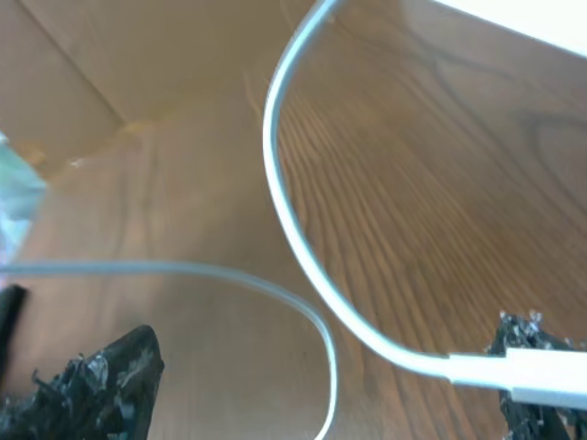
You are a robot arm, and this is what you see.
Estimate the depth separation of pixel x=187, y=306 relative to pixel x=482, y=226. A rough figure will do. Reply in plain English. Answer: Pixel x=187, y=306 is farther by 0.09 metres.
Looking at this photo, would you say pixel x=252, y=45 is nearer to the camera than pixel x=181, y=337? True or false? Answer: False
Roughly how far is pixel x=187, y=306 from pixel x=477, y=149 in the actual scene? A rough figure will do. Reply in plain English. Answer: Looks like 0.33 metres.
